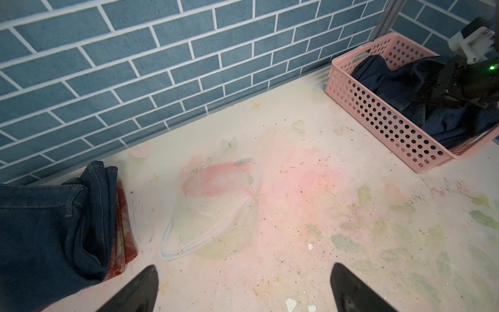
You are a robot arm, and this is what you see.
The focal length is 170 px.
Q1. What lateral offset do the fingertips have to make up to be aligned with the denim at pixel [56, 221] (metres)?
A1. From here, 0.332 metres to the left.

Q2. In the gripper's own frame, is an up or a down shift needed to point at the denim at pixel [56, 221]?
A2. Shift down.

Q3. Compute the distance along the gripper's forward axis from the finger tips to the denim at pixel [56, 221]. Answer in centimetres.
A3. 18.3 centimetres along the approach axis.

